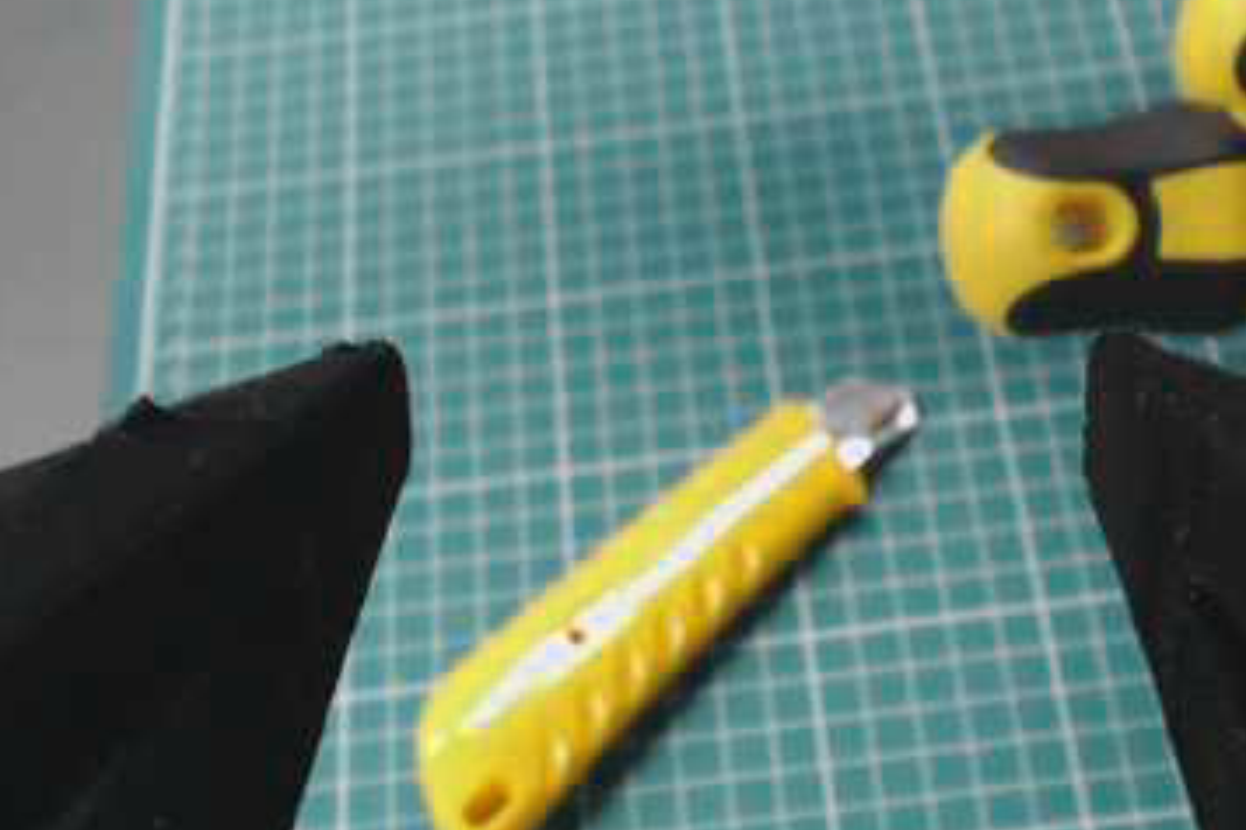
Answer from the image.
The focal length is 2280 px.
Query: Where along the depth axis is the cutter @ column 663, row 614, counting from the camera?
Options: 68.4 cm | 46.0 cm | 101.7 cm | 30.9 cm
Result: 46.0 cm
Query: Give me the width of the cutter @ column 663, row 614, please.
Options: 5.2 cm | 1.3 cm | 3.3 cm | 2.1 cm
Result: 3.3 cm
